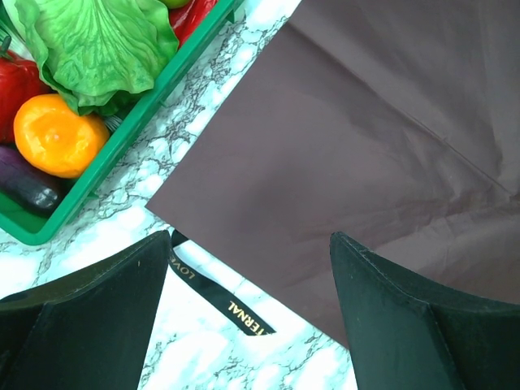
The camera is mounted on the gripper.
The TCP must translate sideways to align with the black ribbon, by 0.010 m to the left.
Along the gripper's pointing direction, the black ribbon lies ahead of the fingertips by 0.046 m.
